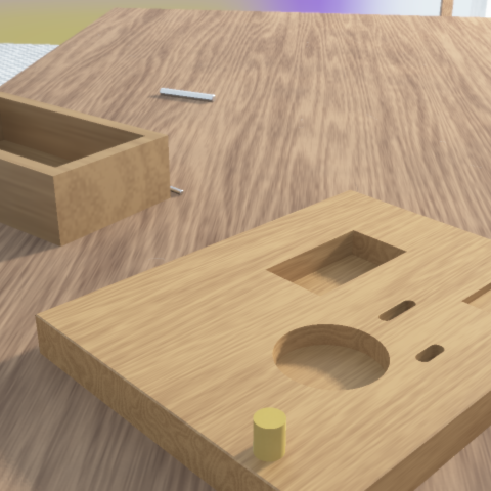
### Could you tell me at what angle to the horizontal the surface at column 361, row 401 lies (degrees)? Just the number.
0

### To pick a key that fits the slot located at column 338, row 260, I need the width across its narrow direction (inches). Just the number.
1.2

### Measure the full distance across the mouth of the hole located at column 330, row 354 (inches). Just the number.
1.6

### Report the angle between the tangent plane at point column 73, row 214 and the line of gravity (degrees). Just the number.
0

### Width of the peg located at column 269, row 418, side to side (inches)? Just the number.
0.4

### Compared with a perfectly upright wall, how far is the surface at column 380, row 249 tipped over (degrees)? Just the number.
0

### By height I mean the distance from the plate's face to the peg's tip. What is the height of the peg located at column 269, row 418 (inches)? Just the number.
0.5

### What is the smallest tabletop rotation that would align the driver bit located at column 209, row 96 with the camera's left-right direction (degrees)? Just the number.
25

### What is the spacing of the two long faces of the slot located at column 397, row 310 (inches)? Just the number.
0.2

